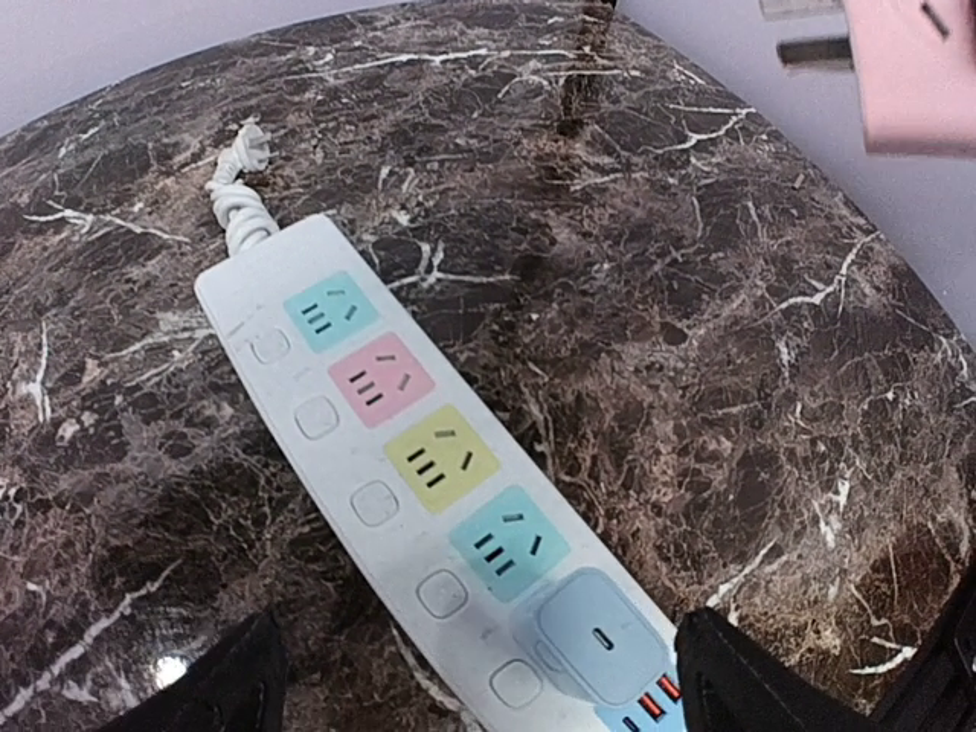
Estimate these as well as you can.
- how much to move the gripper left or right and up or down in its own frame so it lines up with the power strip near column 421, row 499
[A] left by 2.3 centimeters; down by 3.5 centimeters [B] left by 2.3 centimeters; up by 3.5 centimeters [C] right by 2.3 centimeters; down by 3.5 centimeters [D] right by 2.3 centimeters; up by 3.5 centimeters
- A
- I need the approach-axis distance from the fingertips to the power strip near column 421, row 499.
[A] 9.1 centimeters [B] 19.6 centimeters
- A
